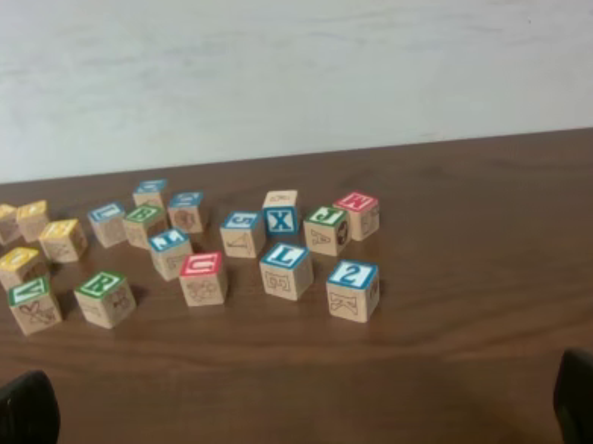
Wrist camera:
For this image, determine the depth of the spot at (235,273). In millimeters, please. It's about 420 mm away.
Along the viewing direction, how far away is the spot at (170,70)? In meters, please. I'd say 0.580 m.
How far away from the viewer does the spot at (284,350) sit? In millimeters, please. Roughly 336 mm from the viewpoint.
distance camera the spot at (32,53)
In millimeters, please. Estimated at 580 mm.
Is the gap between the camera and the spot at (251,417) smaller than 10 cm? Nope
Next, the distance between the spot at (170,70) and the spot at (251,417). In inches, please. About 16.9 in apart.
